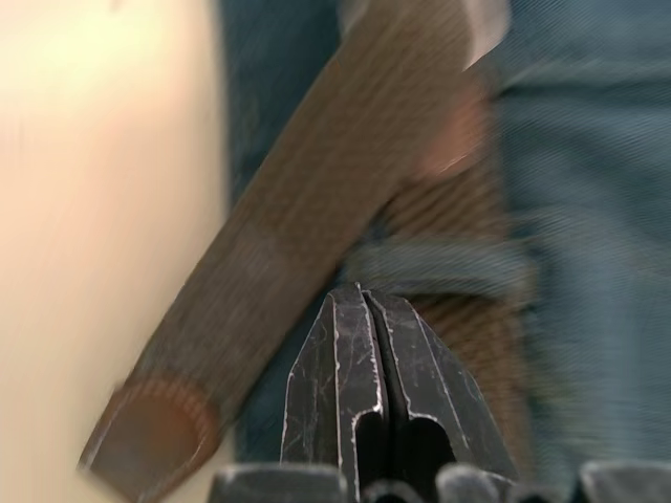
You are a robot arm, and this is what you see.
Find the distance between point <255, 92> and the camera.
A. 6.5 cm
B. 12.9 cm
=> B
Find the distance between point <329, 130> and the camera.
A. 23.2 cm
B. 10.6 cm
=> B
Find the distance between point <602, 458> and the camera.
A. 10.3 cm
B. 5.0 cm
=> A
